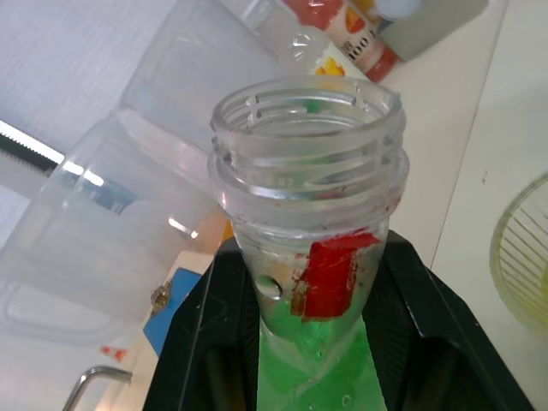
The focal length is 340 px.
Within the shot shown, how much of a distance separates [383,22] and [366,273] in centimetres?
42.5

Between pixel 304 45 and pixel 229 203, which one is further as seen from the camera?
pixel 304 45

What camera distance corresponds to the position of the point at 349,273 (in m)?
0.062

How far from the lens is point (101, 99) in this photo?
1.830 feet

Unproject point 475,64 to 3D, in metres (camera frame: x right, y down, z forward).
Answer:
(0.201, -0.140, 0.335)

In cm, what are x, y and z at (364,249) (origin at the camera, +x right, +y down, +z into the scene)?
(1.6, 0.8, 6.2)

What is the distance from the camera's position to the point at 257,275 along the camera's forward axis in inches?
2.63

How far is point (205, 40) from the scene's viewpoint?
1.214 feet

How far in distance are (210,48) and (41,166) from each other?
1.159 ft

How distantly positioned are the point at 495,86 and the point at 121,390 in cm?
40.2

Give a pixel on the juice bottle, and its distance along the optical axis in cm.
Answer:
(312, 258), 6.0 cm

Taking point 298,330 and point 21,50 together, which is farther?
point 21,50

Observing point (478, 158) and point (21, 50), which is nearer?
point (478, 158)

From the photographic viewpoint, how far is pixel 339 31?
0.420 m

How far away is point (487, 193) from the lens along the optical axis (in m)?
0.247

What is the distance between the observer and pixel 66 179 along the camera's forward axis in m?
0.299

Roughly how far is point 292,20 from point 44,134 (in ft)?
1.423

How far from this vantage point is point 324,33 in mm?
420
